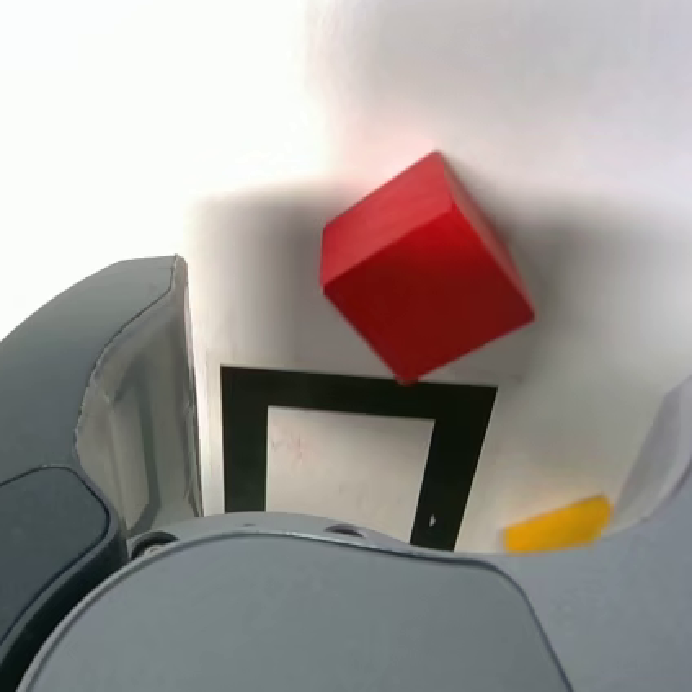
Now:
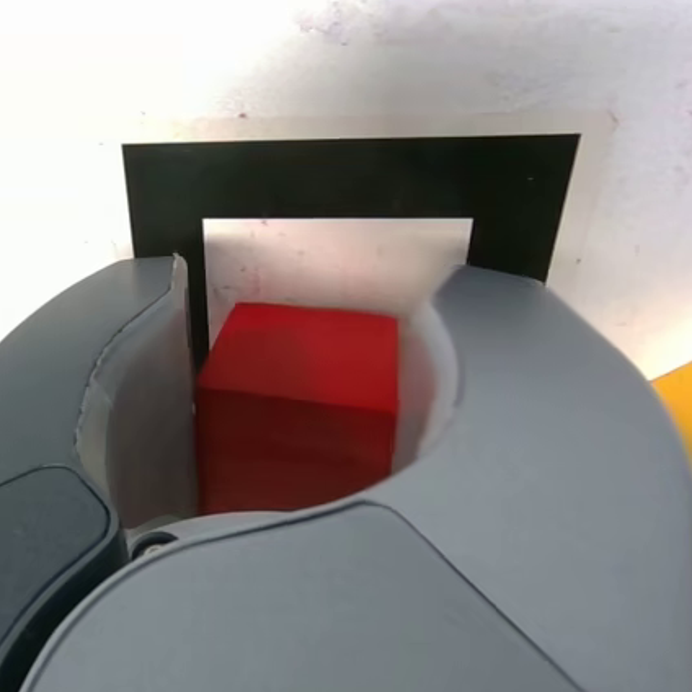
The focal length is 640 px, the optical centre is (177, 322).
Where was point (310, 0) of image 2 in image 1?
hidden
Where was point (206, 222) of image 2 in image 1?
[269, 408]
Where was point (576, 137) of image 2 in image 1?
[495, 391]
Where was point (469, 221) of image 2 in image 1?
[432, 422]
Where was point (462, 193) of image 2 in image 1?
[429, 408]
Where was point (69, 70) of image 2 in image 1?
[191, 325]
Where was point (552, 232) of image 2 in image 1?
[483, 432]
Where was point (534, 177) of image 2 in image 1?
[472, 403]
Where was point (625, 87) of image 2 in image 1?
[524, 366]
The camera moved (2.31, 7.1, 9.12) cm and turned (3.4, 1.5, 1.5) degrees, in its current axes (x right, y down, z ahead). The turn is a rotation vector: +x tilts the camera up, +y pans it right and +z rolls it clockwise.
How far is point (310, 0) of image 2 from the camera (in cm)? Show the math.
In image 1: hidden, so can't triangulate
Depth ≈ 12.7 cm
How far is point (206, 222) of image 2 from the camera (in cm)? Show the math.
In image 1: (269, 408)
Lens distortion: small
With the camera's turn undone = (269, 408) rotated by (-3.4, -1.5, -1.5) degrees = (255, 444)
Parallax in y = 444 - 222 = 222 px
Pixels from centre = 444 - 322 = 122 px
Depth = (focal length · move down - pixels from centre · move ahead) / parallax = (640 · 7.1 - 122 · 9.12) / 222 = (4544 - 1112.64) / 222 = 3431.36 / 222 = 15.5 cm
